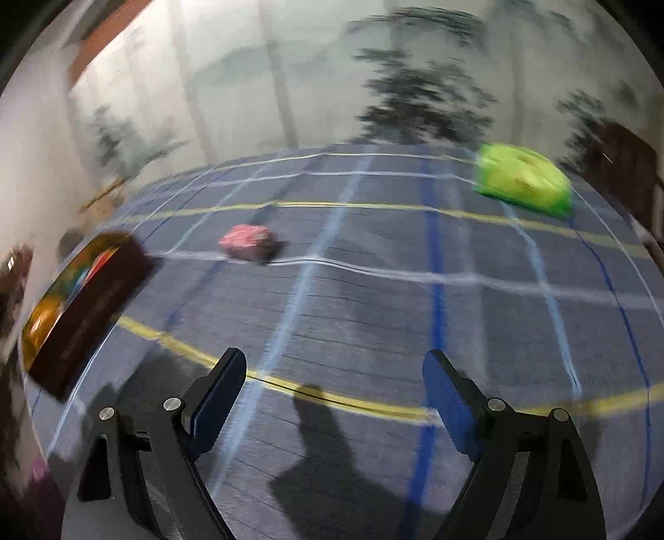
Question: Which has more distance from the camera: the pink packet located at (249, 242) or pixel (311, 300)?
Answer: the pink packet located at (249, 242)

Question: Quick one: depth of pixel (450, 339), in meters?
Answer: 0.149 m

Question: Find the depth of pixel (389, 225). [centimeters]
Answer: 25.0 cm

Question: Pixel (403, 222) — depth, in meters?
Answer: 0.252 m

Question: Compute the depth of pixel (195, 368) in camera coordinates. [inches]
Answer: 6.2 in

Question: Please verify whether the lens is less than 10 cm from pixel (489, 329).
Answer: no

